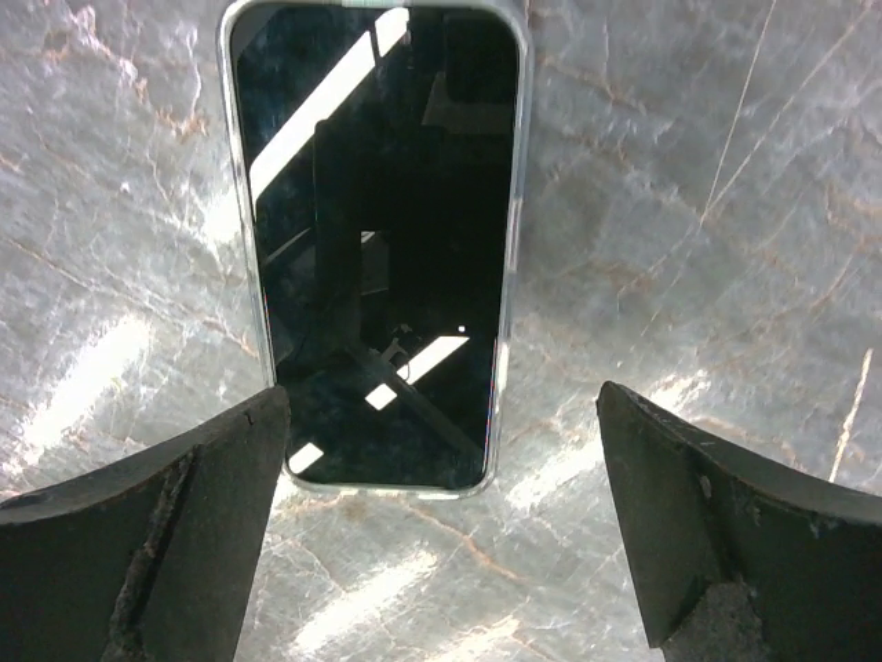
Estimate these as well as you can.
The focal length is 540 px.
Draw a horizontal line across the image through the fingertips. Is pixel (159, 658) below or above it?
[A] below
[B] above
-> A
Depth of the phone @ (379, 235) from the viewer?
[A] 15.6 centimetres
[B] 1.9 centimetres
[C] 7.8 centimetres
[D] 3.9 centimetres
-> A
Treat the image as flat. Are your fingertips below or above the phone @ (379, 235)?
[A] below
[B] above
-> A
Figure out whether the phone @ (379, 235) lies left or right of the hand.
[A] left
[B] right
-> A
